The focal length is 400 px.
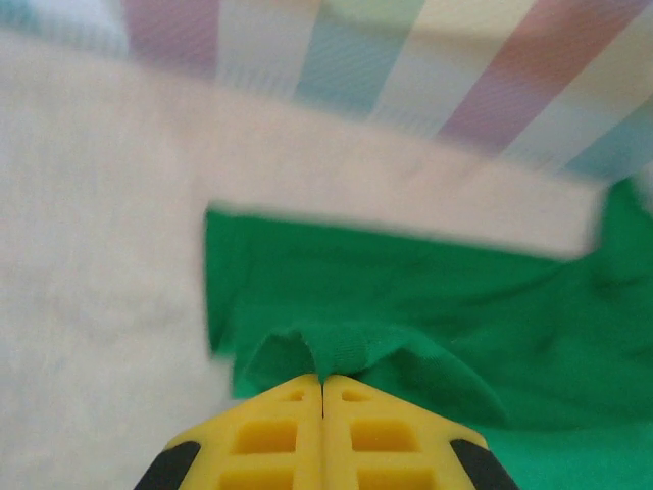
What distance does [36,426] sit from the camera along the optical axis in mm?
248

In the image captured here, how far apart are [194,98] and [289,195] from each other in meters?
0.14

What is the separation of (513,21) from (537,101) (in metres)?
0.10

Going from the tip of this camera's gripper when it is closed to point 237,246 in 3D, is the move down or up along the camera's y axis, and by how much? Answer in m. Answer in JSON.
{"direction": "up", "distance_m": 0.035}

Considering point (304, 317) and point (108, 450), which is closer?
point (108, 450)

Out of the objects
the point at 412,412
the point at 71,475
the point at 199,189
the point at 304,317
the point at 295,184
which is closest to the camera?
the point at 412,412

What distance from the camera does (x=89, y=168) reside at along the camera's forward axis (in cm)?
32.9

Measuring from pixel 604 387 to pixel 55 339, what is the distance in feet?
1.45

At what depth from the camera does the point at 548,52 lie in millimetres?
373

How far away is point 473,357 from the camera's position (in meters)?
0.34

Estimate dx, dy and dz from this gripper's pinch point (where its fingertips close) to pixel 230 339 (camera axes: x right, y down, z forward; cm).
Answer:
(-6.8, 3.4, 20.7)

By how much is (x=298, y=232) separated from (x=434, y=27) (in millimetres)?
224

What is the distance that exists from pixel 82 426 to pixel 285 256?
0.18 m

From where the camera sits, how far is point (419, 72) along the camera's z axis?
40.5 centimetres

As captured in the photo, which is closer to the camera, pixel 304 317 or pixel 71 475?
pixel 71 475

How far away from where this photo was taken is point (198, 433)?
6.6 centimetres

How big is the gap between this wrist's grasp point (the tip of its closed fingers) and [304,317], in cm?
22.9

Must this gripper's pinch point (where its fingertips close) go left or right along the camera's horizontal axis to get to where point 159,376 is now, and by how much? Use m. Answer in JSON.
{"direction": "left", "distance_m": 0.113}

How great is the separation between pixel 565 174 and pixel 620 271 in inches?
5.26

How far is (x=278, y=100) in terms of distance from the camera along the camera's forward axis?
0.41 m

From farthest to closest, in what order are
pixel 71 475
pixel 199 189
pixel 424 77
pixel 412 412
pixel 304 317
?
pixel 424 77 > pixel 199 189 > pixel 304 317 > pixel 71 475 > pixel 412 412

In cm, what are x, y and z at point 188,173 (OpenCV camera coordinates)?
(-11.6, -6.4, 35.1)

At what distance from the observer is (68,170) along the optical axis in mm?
323

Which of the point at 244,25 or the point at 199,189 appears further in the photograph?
the point at 244,25

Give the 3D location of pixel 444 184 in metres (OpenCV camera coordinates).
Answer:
(0.131, -0.066, 0.422)

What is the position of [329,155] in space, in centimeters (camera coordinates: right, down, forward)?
(0.8, -9.0, 39.9)

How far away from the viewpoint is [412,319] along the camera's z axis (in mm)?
344
